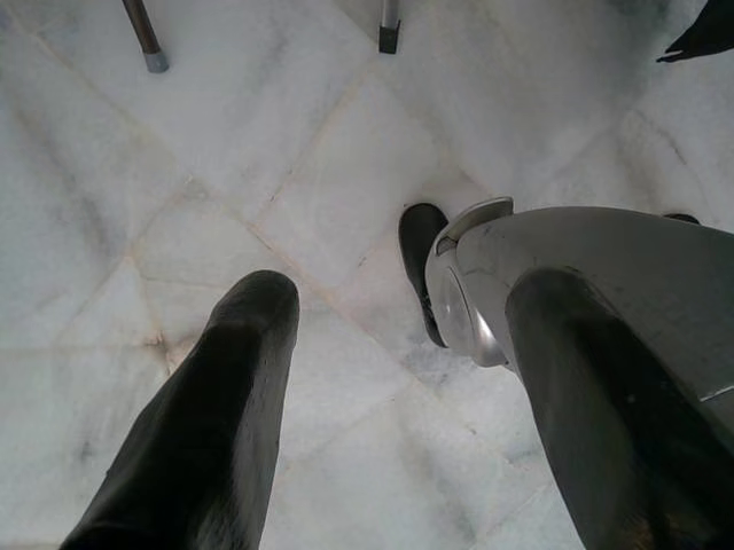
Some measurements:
- Please give distance of the spot at pixel (54, 158) from the spot at pixel (384, 81). (Unit: millimetres)
- It comes to 440mm.
- In this picture, how far from the camera is the spot at pixel (577, 23)? (Unit: millimetres)
- It's roughly 551mm from the lens.
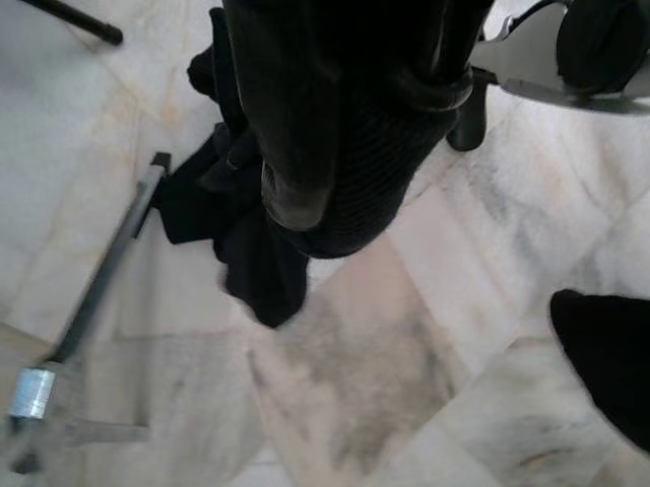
- Please give distance of the spot at pixel (356, 280) from the spot at pixel (384, 322). (Unit: millimetres)
- It comes to 81mm.
- In this picture, how far from the camera is the spot at pixel (303, 454)? (Unit: millimetres)
- It's roughly 636mm from the lens.
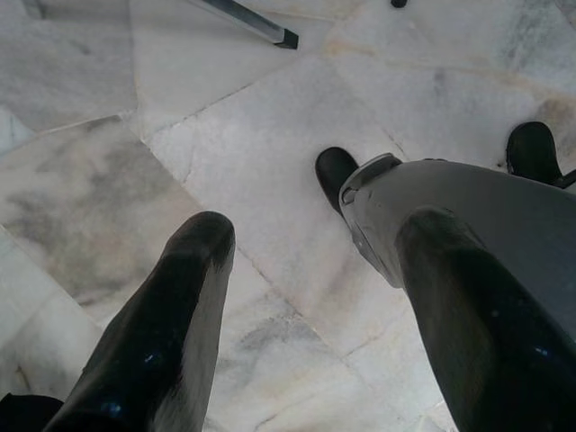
- Please give distance of the spot at pixel (436, 263) from the spot at pixel (400, 153). (Unit: millimetres)
- It comes to 536mm.
- In this picture, how far from the camera is the spot at pixel (436, 263)? (Unit: millimetres)
- It's roughly 80mm from the lens.
